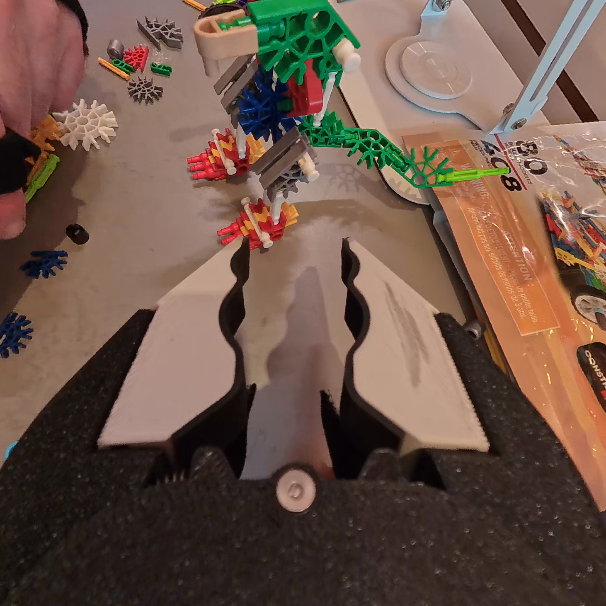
Q1. Work out how far point x=347, y=12 is from the camera's viewpoint. Tell me briefly.
A1. Point x=347, y=12 appears at a camera distance of 277 mm.

Q2. Tell me the distance between the camera and point x=134, y=178. Answer in a sentence.
A2. From where the picture was taken, point x=134, y=178 is about 206 mm away.

Q3. depth check: point x=384, y=385 vs point x=190, y=156, which is farther
Answer in a sentence.
A3. Of point x=384, y=385 and point x=190, y=156, the more distant from the viewpoint is point x=190, y=156.

Q4. If I'm looking through this camera, how far away is point x=542, y=435? Tell me briefly.
A4. Along the camera's viewing axis, point x=542, y=435 is 66 mm out.

Q5. Let me know the depth of point x=548, y=547. Tell me briefly.
A5. The distance from the camera to point x=548, y=547 is 52 mm.

